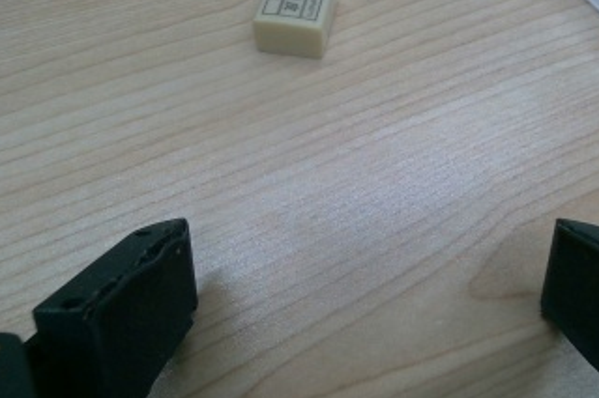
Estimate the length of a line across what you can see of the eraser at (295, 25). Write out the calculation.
Actual size ≈ 2.4 cm
Edges: (253, 25), (330, 25)
Size in the image = 330 - 253 = 77 px
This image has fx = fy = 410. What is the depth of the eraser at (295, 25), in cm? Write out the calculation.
Distance = focal length · actual size / size in the image = 410 · 2.4 / 77 = 12.8 cm
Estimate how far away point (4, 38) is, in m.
0.140
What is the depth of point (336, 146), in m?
0.121
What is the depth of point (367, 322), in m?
0.098
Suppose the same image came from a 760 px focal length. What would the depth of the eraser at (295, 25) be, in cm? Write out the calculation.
Distance = focal length · actual size / size in the image = 760 · 2.4 / 77 = 23.7 cm
